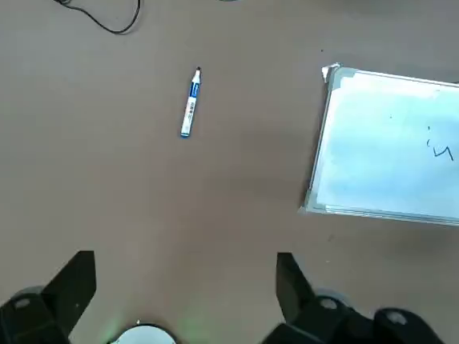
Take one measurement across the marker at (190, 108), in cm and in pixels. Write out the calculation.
Physical size ≈ 13.5 cm
Endpoints: (184, 136), (199, 67)
Apparent size = √((199 - 184)² + (136 - 67)²) = 71 px
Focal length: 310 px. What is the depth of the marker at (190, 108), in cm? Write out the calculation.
Distance = focal length · physical size / apparent size = 310 · 13.5 / 71 = 58.9 cm
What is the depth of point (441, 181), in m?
0.652
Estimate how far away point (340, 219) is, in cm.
66.6
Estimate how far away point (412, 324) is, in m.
0.086
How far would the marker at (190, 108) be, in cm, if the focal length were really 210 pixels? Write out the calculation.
Distance = focal length · physical size / apparent size = 210 · 13.5 / 71 = 39.9 cm
